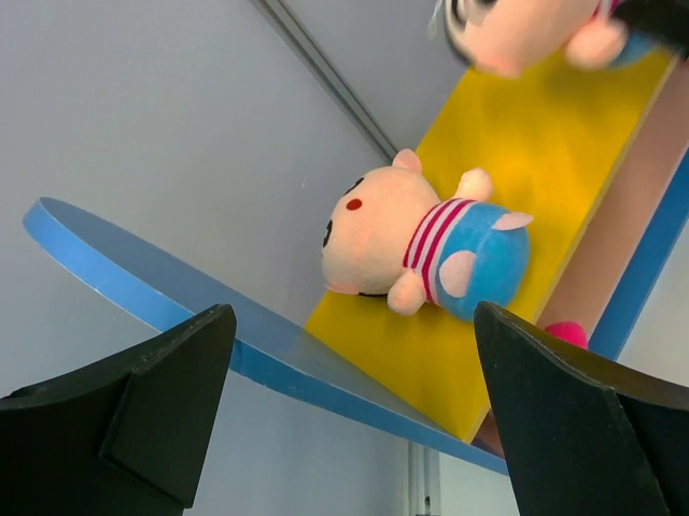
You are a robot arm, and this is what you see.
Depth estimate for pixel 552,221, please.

0.328 m.

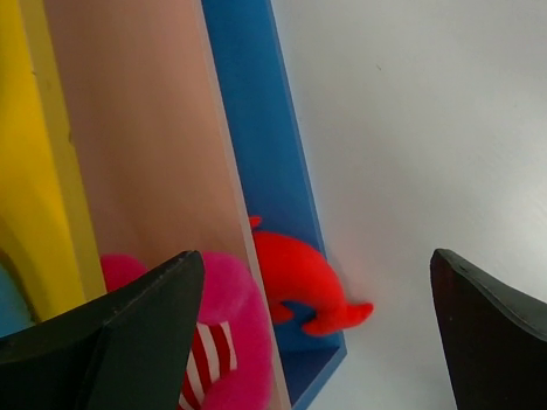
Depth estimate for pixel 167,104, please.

0.327 m.

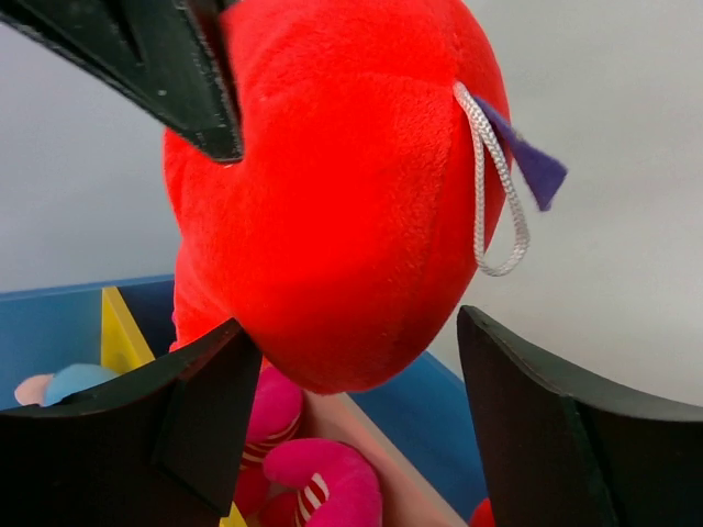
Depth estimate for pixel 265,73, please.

0.109 m.

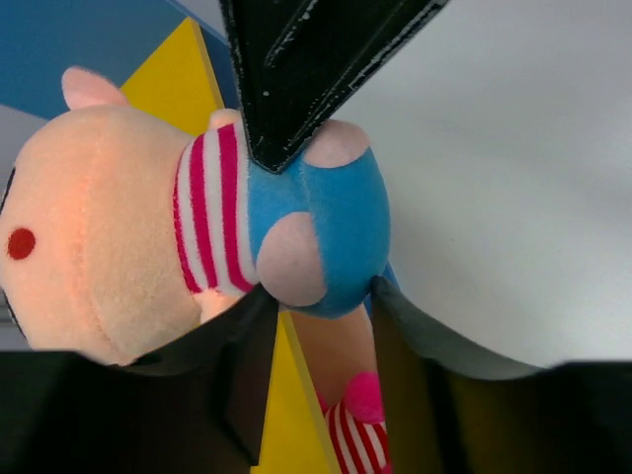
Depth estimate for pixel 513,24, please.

0.478 m.

